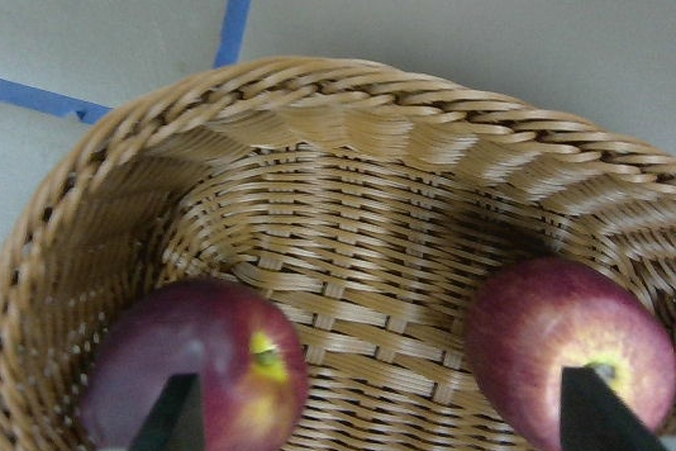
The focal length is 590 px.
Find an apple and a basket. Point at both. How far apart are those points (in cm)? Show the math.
Apple: at (547, 314), depth ≈ 22.7 cm
Basket: at (358, 190), depth ≈ 26.2 cm
Difference in the image plane ≈ 8.5 cm
Depth difference = 26.2 - 22.7 = 3.5 cm
Straight-line distance = √(difference in the image plane² + depth difference²) = √(8.5² + 3.5²) = 9.2 cm
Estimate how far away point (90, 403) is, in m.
0.222
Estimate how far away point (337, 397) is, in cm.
27.5
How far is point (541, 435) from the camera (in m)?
0.229
